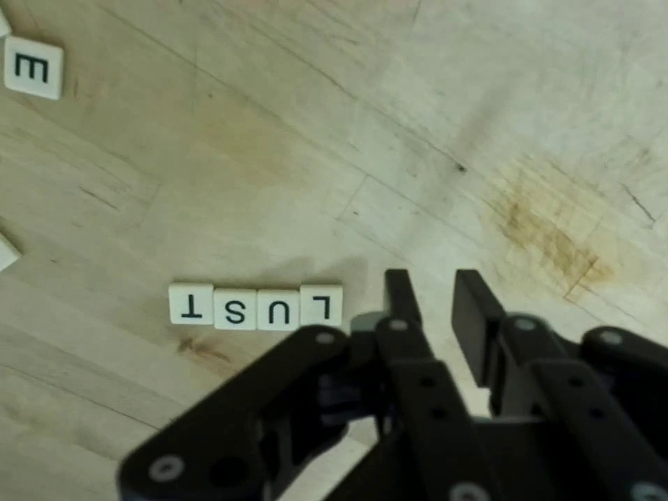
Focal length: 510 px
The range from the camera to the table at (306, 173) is 20.7 centimetres.
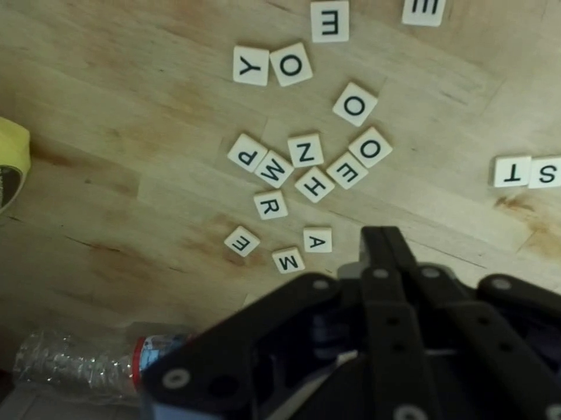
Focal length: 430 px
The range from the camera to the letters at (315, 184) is 26.3 centimetres.
